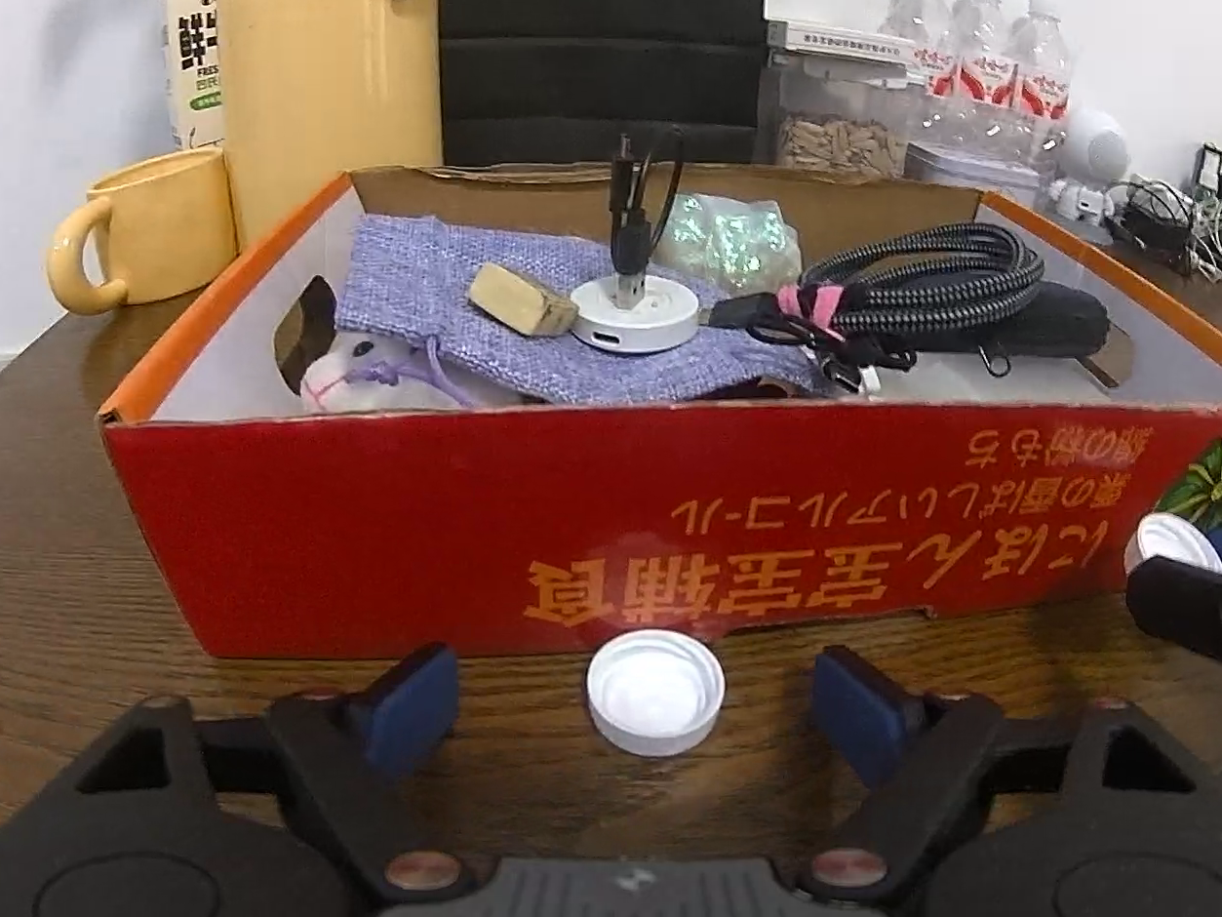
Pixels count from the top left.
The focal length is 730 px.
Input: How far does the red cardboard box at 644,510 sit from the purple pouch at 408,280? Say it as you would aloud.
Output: Four inches.
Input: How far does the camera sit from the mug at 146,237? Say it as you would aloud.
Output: Thirteen inches.
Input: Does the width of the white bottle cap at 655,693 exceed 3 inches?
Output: Nope.
